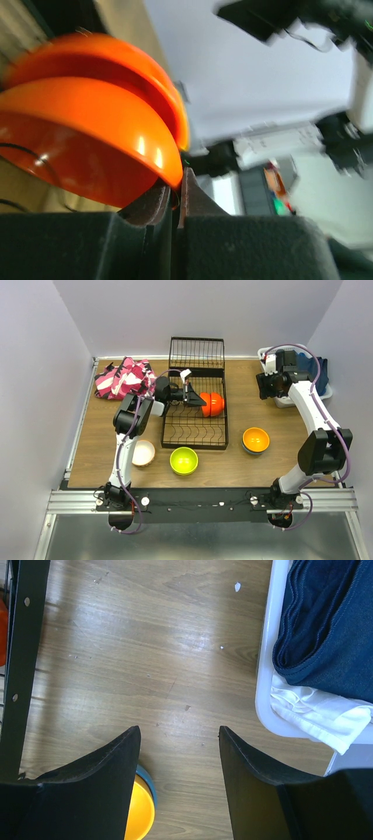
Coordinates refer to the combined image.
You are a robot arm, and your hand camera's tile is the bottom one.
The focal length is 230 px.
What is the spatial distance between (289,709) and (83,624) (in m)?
0.249

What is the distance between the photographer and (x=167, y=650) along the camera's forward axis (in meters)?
0.289

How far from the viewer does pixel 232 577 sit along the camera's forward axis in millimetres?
275

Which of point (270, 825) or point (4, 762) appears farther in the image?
point (4, 762)

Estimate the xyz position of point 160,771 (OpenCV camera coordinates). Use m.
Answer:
(-0.040, 0.102, 0.334)

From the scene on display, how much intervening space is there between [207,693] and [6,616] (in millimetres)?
228

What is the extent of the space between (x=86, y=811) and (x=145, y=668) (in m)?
0.236

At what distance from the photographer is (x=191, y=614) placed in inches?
11.08

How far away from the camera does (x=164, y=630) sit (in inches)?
11.14

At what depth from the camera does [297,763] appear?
0.356m

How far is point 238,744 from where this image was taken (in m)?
0.108

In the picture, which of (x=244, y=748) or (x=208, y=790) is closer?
(x=244, y=748)

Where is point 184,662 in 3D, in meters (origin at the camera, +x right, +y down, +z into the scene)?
(-0.004, -0.049, 0.296)

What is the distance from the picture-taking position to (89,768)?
0.268 ft

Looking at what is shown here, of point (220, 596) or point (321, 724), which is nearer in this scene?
point (321, 724)

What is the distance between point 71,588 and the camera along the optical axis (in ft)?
0.853

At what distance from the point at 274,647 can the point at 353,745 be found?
27.8 centimetres
